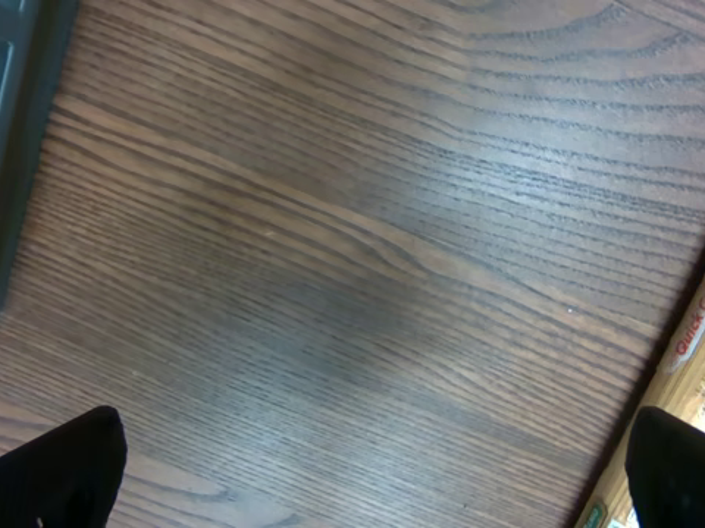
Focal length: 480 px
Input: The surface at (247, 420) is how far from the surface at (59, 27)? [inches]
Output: 7.8 inches
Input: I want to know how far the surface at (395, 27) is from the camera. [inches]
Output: 8.0 inches
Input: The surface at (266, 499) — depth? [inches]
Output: 10.0 inches
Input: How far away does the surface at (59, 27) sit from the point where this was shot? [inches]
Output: 8.2 inches
